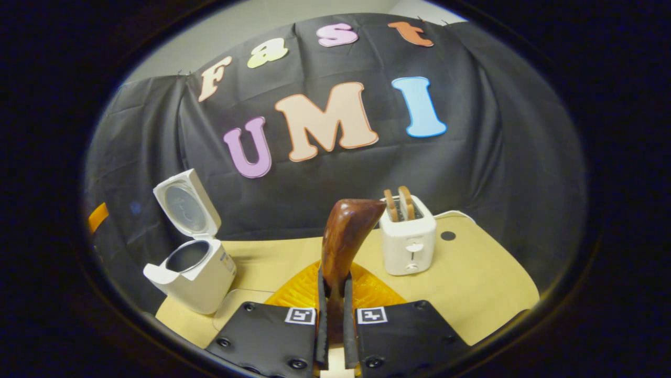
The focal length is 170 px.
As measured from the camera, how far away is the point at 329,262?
0.314ft

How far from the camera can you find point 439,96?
50.6cm

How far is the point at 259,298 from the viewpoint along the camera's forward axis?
0.354 m

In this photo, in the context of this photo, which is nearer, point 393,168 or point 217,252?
point 217,252

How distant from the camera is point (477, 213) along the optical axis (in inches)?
23.61

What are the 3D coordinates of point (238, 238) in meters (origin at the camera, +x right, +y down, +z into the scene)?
(-0.535, 0.280, 0.780)

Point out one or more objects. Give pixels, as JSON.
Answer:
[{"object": "clear flat sheet", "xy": [232, 300]}]

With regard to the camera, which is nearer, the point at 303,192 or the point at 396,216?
the point at 396,216

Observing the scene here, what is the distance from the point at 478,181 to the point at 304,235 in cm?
88.8

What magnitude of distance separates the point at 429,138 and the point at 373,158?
25.5 cm

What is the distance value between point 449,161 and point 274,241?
83.0cm

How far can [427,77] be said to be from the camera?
489 mm

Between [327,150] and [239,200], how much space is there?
52.1 centimetres

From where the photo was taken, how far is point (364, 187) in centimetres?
69.1

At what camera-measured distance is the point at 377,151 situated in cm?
63.3

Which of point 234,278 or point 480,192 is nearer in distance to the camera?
point 234,278

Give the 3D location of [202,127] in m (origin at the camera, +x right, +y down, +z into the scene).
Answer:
(-0.726, -0.405, 0.628)

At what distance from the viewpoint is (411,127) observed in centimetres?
57.6
